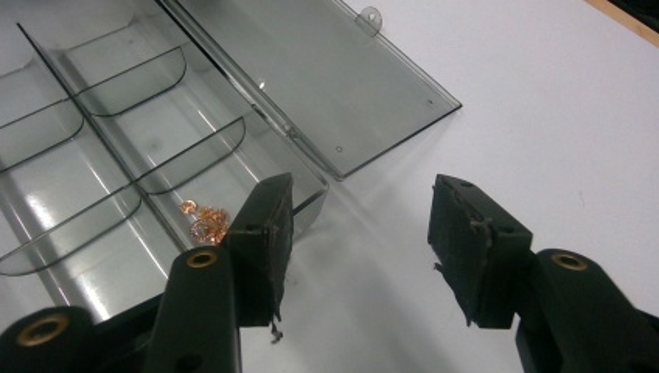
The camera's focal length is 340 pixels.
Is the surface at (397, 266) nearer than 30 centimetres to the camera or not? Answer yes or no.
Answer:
Yes
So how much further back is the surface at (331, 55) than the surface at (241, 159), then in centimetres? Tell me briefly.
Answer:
About 4.5 centimetres further away.
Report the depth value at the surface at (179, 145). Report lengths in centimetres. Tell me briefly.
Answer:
Roughly 18.5 centimetres.
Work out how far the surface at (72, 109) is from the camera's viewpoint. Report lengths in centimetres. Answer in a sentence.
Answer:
The surface at (72, 109) sits about 18.1 centimetres away.
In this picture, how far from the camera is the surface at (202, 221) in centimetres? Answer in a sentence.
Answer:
It's 16.7 centimetres away.
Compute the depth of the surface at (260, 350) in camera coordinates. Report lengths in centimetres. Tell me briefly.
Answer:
14.9 centimetres.
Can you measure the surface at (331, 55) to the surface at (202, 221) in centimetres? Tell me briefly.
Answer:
Straight line: 14.0 centimetres.
